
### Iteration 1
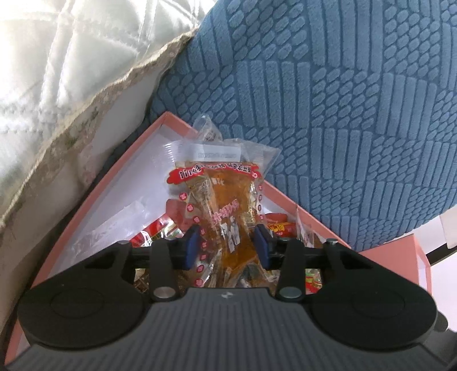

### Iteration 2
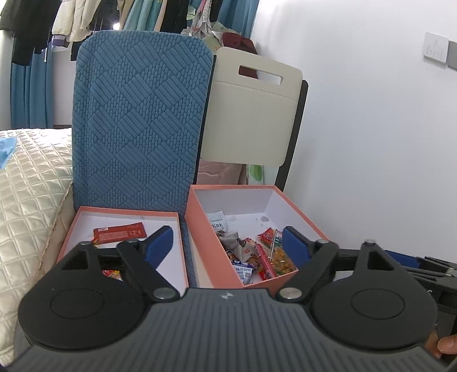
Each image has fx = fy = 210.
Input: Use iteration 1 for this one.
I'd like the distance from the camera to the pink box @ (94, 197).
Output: 14.7 cm.
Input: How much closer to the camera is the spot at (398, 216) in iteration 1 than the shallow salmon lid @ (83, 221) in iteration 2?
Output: 31.6 cm.
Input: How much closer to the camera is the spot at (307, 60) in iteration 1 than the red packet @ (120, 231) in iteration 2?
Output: 40.6 cm.
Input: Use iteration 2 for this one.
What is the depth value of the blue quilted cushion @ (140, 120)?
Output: 50.2 cm.
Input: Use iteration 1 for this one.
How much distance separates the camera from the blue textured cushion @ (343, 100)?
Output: 15.8 cm.
